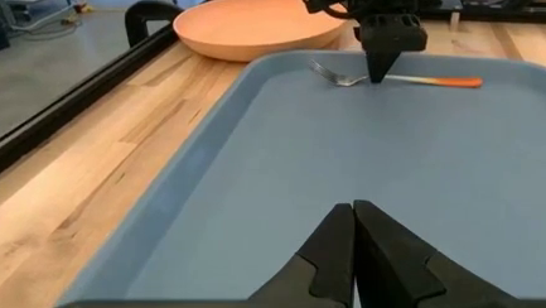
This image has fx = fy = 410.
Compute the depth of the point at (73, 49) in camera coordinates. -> 288.3 cm
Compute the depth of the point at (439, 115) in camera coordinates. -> 39.7 cm
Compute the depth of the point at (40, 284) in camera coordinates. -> 26.9 cm
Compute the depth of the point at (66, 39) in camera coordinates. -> 306.2 cm
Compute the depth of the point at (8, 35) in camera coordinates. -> 305.9 cm
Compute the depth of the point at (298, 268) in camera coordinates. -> 6.9 cm
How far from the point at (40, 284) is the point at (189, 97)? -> 25.1 cm
